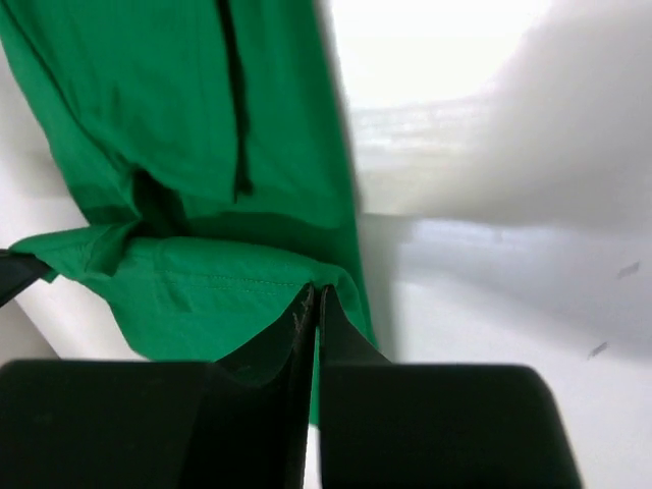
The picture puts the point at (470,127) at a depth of 12.6 cm.
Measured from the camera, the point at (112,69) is 18.6 cm away.
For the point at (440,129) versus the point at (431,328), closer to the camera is the point at (440,129).
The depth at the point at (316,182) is 16.1 cm.
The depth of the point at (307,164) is 15.8 cm.
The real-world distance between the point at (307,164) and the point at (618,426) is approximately 16.1 cm.
